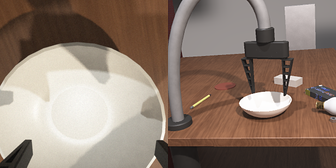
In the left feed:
is the bowl on the gripper's right side
Yes or no?
no
What's the remaining forward stroke to the bowl in mm? Digits only.
66
